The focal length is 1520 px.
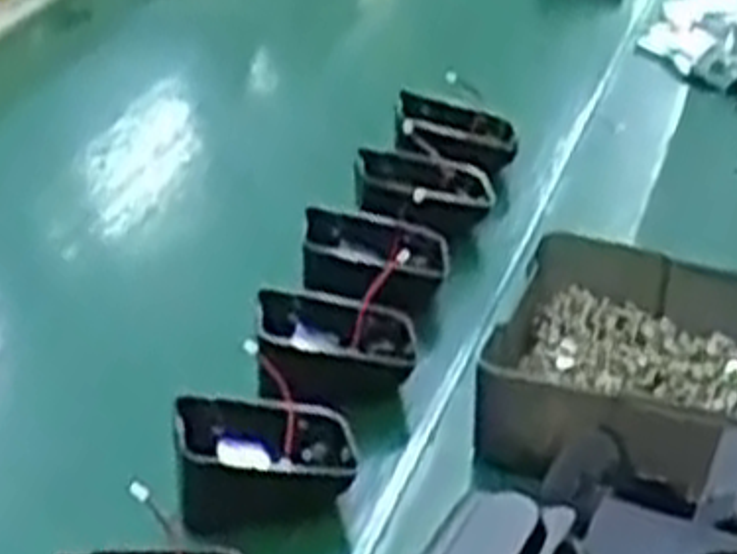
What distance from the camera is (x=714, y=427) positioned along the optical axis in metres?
0.555

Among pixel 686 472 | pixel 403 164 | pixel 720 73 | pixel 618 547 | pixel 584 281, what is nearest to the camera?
pixel 618 547

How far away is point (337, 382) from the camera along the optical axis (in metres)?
0.634

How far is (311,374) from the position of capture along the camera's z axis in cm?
63.3

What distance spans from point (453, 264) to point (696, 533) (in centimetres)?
28.9

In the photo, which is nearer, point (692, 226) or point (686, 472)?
point (686, 472)

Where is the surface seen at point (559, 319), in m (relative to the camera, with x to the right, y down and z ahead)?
(0.083, 0.018, 0.658)

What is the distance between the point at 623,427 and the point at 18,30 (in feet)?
2.344

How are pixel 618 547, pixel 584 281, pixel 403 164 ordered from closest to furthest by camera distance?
pixel 618 547 → pixel 584 281 → pixel 403 164

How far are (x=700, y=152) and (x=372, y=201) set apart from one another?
20.3cm

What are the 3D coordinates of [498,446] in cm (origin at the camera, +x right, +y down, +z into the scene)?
(5.0, 6.6, 58.8)

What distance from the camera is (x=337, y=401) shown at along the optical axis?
0.619 metres

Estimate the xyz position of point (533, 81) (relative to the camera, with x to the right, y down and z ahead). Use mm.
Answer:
(130, -154, 1193)

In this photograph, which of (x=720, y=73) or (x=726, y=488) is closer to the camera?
(x=726, y=488)

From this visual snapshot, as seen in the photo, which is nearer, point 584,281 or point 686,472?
point 686,472

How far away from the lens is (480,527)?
532 mm

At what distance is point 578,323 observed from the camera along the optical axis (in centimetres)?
65.6

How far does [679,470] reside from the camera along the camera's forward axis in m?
0.566

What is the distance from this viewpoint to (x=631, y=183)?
2.723 ft

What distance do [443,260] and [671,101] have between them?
256mm

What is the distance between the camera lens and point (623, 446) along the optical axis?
21.98 inches

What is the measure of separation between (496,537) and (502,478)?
62mm

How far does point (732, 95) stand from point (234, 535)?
0.470 metres
